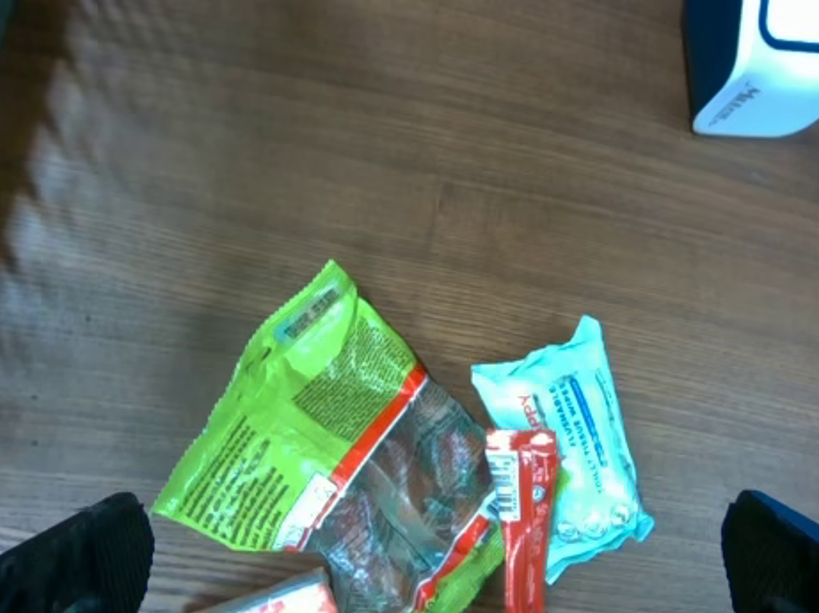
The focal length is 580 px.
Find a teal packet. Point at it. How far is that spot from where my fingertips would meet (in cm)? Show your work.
Where the fingertips would meet: at (435, 525), depth ≈ 9.5 cm
Teal packet: at (548, 391), depth ≈ 30.4 cm
Ahead = object depth - fingertip depth = 30.4 - 9.5 = 20.9 cm
Right of the fingertips ≈ 5.7 cm
Down from the fingertips ≈ 0.3 cm
Total distance = sqrt(ahead^2 + right^2 + down^2) = sqrt(20.9^2 + 5.7^2 + 0.3^2) = 21.7 cm
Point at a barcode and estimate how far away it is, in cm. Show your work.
Pixel: (500, 459)
Opposite edges: (502, 451), (505, 520)
Apparent size = sqrt((505 - 502)^2 + (520 - 451)^2) = 69 px
Real size ≈ 3.5 cm
Depth = focal length * real size / apparent size = 580 * 3.5 / 69 = 29.4 cm
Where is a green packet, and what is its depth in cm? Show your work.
Pixel: (334, 468)
Opposite edges: (231, 379), (490, 531)
Apparent size = sqrt((490 - 231)^2 + (531 - 379)^2) = 300 px
Real size ≈ 14.6 cm
Depth = focal length * real size / apparent size = 580 * 14.6 / 300 = 28.2 cm
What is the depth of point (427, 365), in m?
0.322
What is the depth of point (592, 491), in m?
0.301
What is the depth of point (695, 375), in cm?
35.6
